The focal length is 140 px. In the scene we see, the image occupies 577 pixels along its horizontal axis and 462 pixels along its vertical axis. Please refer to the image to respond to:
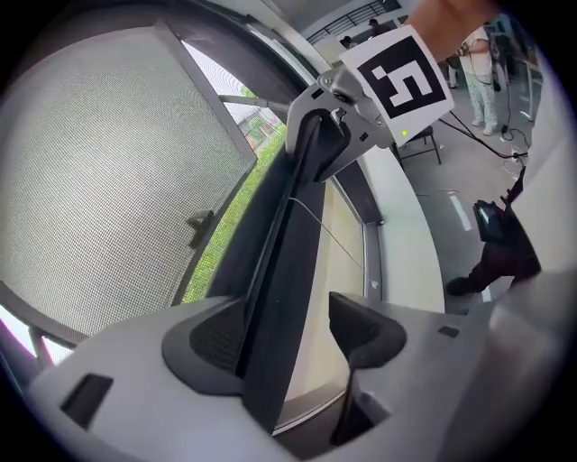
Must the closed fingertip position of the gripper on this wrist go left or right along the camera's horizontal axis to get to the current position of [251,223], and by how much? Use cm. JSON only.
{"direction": "left", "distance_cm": 3.7}

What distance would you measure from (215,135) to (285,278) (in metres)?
0.560

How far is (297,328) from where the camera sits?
0.117m

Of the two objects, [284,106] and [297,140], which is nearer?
[297,140]

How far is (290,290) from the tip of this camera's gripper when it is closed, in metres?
0.009

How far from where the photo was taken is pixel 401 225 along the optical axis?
668mm

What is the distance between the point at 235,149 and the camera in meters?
0.506

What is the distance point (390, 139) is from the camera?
11.4 cm

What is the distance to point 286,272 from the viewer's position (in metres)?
0.121

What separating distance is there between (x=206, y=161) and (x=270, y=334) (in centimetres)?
50.9

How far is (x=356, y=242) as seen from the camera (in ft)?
2.413

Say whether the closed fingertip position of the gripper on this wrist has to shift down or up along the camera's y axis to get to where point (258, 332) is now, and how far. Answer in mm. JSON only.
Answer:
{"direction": "down", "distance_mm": 23}

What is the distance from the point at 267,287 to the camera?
10.1 centimetres

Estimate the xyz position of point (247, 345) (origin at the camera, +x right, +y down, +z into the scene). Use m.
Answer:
(-0.029, 0.085, 0.081)

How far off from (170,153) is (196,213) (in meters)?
0.194

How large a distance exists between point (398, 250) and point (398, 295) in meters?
0.241

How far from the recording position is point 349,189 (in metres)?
0.626

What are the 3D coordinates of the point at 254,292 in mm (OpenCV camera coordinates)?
(-24, 47, 96)

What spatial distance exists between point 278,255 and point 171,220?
1.181 ft

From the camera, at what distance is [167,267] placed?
28.6 cm

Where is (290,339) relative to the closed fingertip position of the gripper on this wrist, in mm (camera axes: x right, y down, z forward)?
(-4, 52, 0)

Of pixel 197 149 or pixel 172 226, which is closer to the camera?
pixel 172 226

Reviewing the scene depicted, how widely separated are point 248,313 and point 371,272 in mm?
736

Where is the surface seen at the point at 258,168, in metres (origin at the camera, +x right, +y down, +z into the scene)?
(-0.128, -0.275, 0.568)

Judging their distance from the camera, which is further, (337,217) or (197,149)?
(337,217)

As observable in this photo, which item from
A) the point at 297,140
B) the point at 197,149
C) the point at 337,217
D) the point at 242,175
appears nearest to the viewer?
the point at 297,140

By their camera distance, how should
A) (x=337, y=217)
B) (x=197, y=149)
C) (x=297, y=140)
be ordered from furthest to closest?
(x=337, y=217) > (x=197, y=149) > (x=297, y=140)
